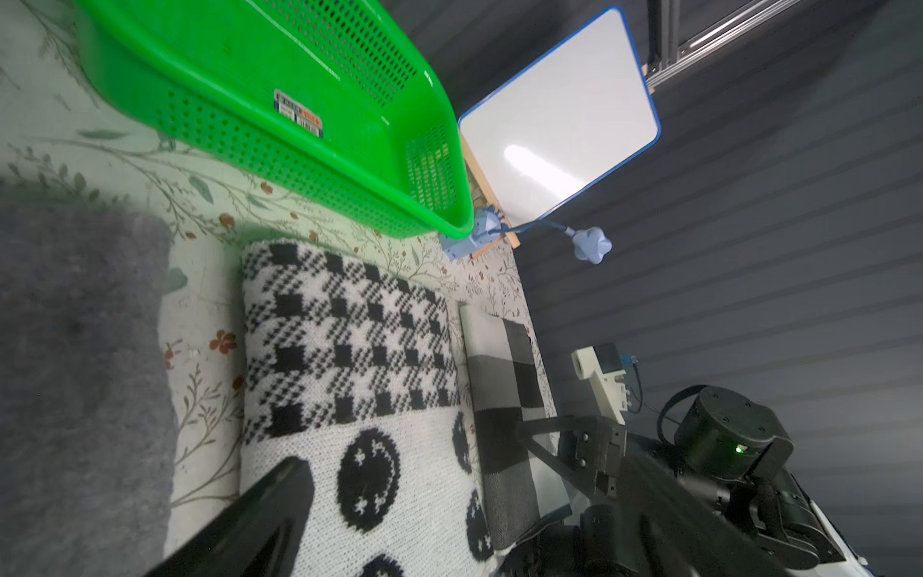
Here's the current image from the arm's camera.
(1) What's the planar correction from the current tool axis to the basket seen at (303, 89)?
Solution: Left by 0.179 m, up by 0.111 m
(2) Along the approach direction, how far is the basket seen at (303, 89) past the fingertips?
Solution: 0.360 m
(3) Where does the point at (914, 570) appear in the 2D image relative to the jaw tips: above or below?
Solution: Below
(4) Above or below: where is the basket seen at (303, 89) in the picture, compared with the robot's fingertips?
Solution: Above
